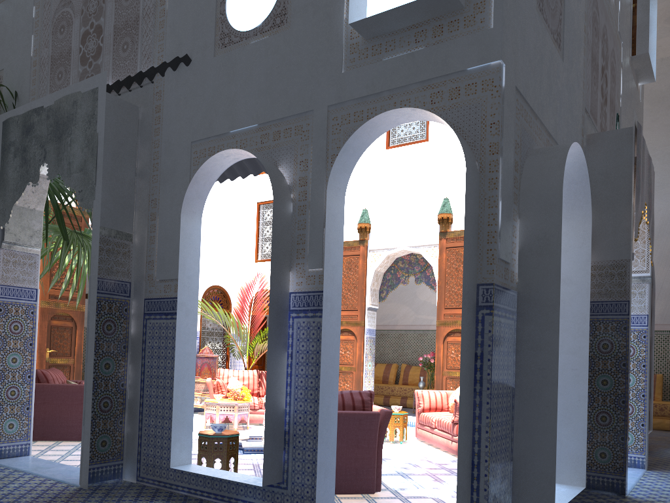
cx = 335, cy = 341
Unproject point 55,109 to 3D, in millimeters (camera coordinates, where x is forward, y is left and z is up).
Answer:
(3582, 1748, 1451)

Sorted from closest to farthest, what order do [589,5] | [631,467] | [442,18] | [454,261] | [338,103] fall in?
[442,18]
[338,103]
[589,5]
[631,467]
[454,261]

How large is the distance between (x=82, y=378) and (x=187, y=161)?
23.5ft

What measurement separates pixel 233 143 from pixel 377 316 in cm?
759

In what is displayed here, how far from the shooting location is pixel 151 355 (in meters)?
3.41

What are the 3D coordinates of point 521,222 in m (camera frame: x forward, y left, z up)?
(2.51, -0.82, 0.52)

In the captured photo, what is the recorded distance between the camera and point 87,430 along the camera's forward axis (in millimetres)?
3254

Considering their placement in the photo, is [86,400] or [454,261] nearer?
[86,400]

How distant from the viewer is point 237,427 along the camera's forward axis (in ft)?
21.7

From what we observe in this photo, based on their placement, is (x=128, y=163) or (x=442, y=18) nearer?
(x=442, y=18)

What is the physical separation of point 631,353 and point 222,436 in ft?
10.6

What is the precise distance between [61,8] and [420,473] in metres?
4.33

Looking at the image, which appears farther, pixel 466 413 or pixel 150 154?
pixel 150 154

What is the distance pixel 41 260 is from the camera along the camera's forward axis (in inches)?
251

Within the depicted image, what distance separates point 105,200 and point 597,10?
3.52m

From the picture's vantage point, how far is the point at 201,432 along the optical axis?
400 centimetres

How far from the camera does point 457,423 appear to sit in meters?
5.32

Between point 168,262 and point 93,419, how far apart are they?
3.32 ft

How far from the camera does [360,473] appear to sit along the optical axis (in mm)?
3632

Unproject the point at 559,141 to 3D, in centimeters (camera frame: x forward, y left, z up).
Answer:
(307, -120, 107)

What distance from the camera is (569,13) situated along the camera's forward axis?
3231 mm

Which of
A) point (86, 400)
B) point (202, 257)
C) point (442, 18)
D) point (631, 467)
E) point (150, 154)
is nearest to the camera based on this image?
point (442, 18)

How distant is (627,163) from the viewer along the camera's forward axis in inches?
142
